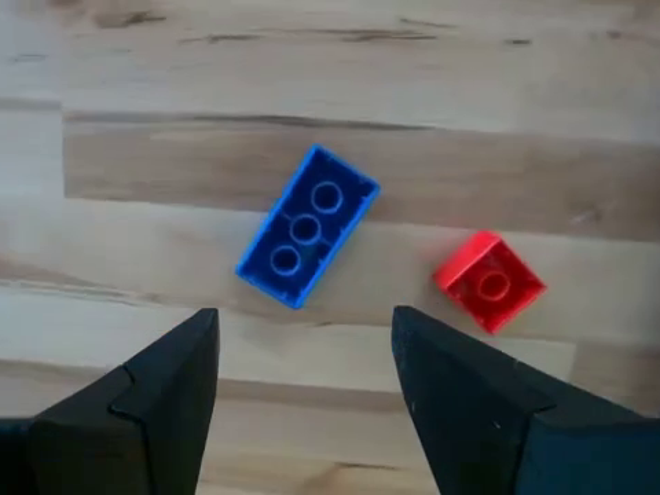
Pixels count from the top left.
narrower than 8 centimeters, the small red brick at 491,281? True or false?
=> True
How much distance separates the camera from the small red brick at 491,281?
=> 19.3 centimeters
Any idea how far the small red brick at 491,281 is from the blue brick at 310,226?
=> 8.2 centimeters
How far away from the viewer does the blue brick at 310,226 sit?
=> 19.3 centimeters
